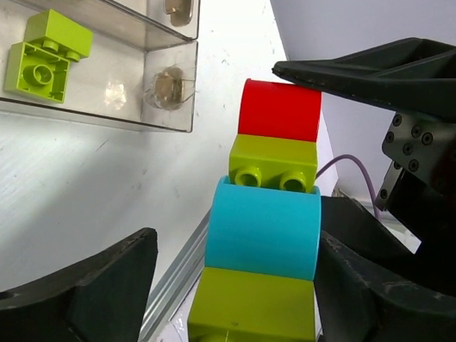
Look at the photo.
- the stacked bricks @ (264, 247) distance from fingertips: 5.4 centimetres
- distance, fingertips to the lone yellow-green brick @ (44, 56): 19.7 centimetres
